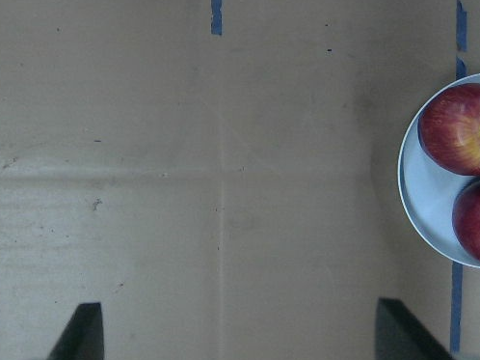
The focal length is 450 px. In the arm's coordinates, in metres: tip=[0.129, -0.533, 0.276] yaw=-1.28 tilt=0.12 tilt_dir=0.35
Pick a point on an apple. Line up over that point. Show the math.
Apple: pixel (464, 124)
Where the gripper would land: (219, 218)
Error right in the image ~ 0.196 m
Error up in the image ~ 0.081 m
Image right, in the arm's axes = (cos(yaw), sin(yaw)) = (cos(-1.28), sin(-1.28)) = (0.287, -0.958)
Image up, in the arm's axes = (-sin(yaw), cos(yaw)) = (0.958, 0.287)
Move = error right * image right + error up * image up = 0.196 * (0.287, -0.958) + 0.081 * (0.958, 0.287) = (0.134, -0.165) m
Target = tip + move = (0.129, -0.533) + (0.134, -0.165) = (0.263, -0.698) m
Distance to move = sqrt(0.134**2 + (-0.165)**2) = 0.213 m
Lined up to begin with (within 0.02 m)? 0.213 >= 0.02, so no
